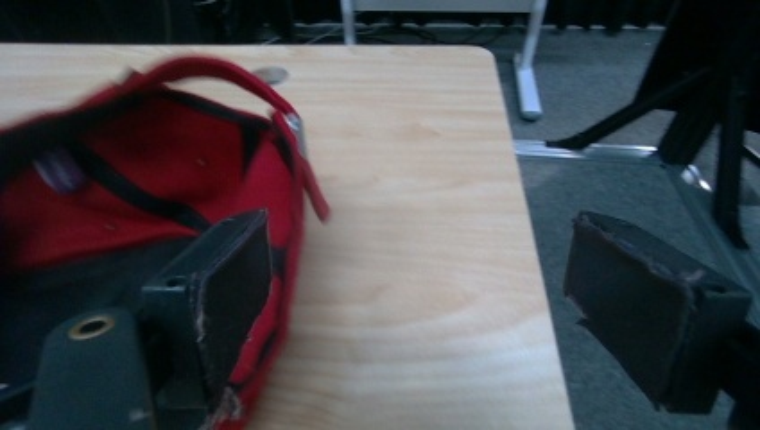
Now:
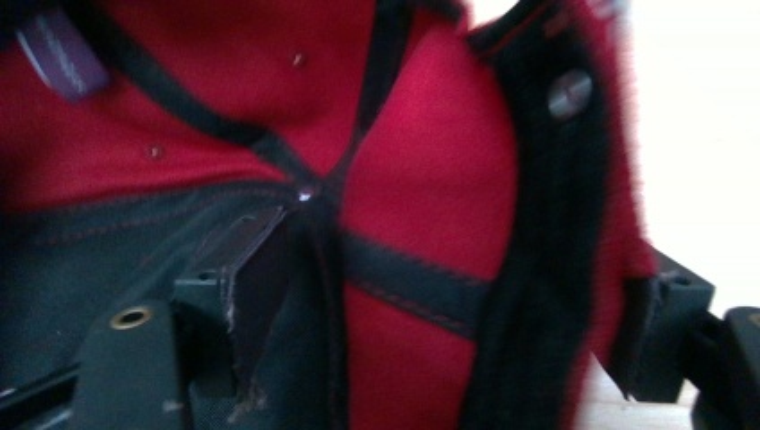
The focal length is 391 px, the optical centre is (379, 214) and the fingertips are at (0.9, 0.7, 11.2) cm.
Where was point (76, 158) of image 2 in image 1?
[57, 233]
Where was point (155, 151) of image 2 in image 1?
[110, 225]
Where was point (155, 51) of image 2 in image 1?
[115, 164]
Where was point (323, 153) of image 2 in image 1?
[221, 216]
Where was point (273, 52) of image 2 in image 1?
[186, 159]
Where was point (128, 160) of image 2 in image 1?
[92, 233]
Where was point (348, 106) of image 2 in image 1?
[236, 184]
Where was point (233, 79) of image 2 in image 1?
[161, 175]
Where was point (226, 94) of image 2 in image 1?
[157, 184]
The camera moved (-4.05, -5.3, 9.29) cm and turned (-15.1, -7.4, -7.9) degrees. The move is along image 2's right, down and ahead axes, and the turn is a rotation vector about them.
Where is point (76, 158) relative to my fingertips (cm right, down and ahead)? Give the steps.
In image 1: (57, 233)
Lens distortion: small
Corrected for the turn = (57, 233) rotated by (15.1, 7.4, 7.9) degrees = (132, 93)
Parallax in y = 93 - 158 = -65 px
Pixels from centre = 93 - 214 = -121 px
Depth = (focal length * move down - pixels from centre * move ahead) / parallax = (391 * (-5.3) - (-121) * 9.29) / (-65) = (-2072.3 - (-1124.09)) / (-65) = -948.21 / (-65) = 14.6 cm
Right of the camera: about -11.5 cm
Down from the camera: about -2.1 cm
Offset = (right, down, depth) - fingertips = (-11.5, -2.1, 14.6) - (0.9, 0.7, 11.2) = (-12.4, -2.8, 3.4) cm
Between the fingers? no
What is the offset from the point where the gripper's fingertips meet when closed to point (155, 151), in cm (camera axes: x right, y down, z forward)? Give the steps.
In image 1: (110, 225)
Lens distortion: small
Corrected for the turn = (110, 225) rotated by (15.1, 7.4, 7.9) degrees = (178, 91)
Parallax in y = 91 - 151 = -60 px
Pixels from centre = 91 - 214 = -123 px
Depth = (focal length * move down - pixels from centre * move ahead) / parallax = (391 * (-5.3) - (-123) * 9.29) / (-60) = (-2072.3 - (-1142.67)) / (-60) = -929.63 / (-60) = 15.5 cm
Right of the camera = (x - centre x) * depth / focal length = (155 - 379) * 15.5 / 391 = -8.9 cm
Down from the camera = (y - centre y) * depth / focal length = (151 - 214) * 15.5 / 391 = -2.5 cm
Offset = (right, down, depth) - fingertips = (-8.9, -2.5, 15.5) - (0.9, 0.7, 11.2) = (-9.8, -3.2, 4.3) cm
Between the fingers? no
